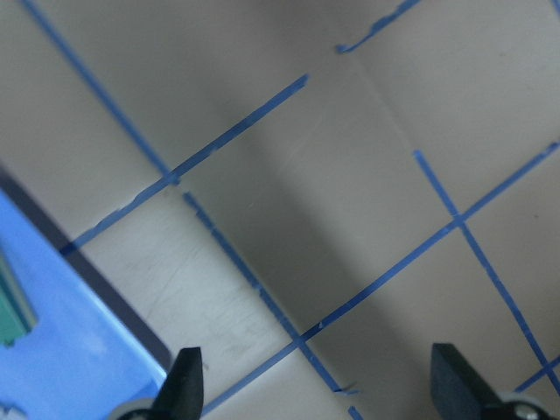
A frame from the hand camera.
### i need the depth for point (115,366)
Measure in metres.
Point (115,366) sits about 0.444 metres away.

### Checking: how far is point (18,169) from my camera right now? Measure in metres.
Estimated at 0.404 metres.

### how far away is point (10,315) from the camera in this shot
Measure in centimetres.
It's roughly 39.2 centimetres from the lens.

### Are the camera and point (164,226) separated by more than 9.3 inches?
Yep.

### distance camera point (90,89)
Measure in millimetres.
406 millimetres from the camera.

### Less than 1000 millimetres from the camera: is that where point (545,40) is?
Yep.

